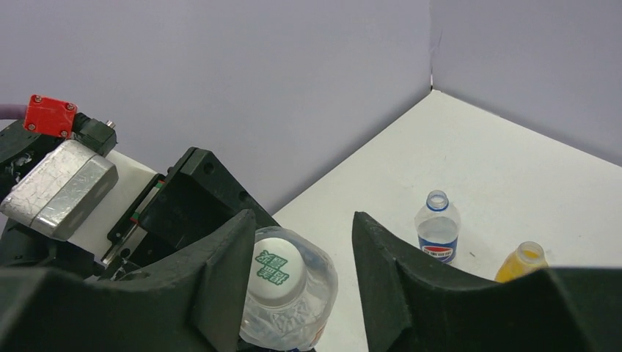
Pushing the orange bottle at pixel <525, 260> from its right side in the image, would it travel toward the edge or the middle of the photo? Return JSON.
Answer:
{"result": "the middle"}
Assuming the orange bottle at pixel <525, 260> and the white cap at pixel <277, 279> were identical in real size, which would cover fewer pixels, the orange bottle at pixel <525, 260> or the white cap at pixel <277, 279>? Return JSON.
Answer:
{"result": "the orange bottle"}
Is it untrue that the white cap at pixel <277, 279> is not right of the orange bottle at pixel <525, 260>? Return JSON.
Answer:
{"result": "no"}
